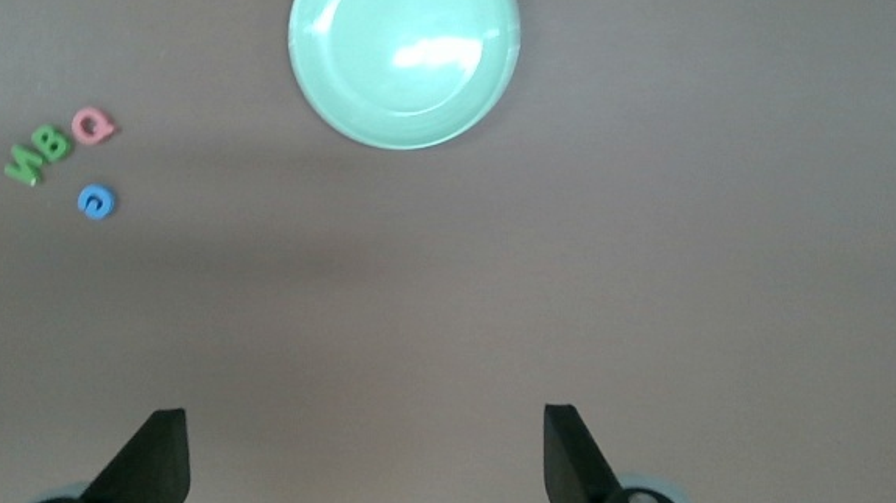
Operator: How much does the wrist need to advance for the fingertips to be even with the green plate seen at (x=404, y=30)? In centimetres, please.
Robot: 40.4 cm.
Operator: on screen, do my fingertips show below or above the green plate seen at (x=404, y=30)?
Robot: Below.
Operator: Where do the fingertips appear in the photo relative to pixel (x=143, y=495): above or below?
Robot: Above.
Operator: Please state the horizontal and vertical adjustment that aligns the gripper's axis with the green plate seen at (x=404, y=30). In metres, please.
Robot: Right: 0.013 m, up: 0.165 m.
